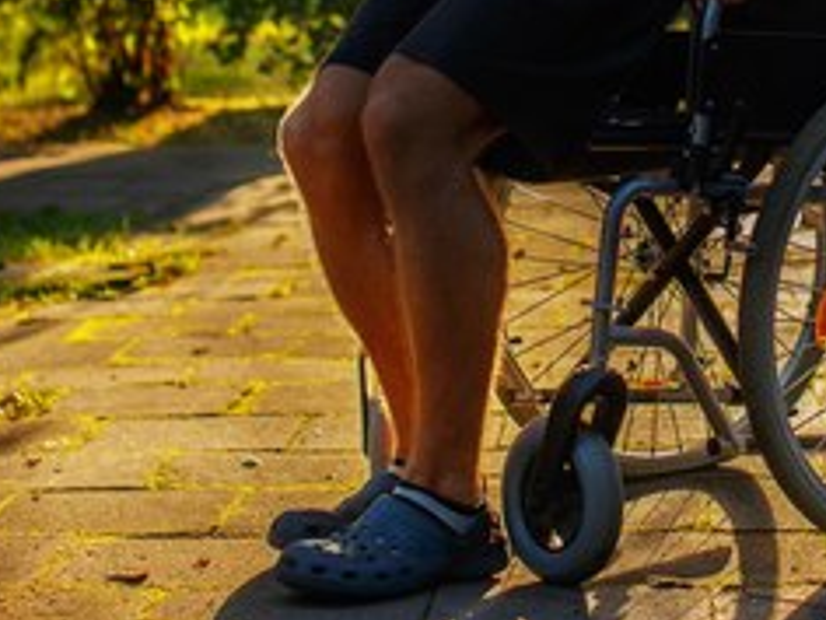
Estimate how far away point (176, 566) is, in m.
3.789
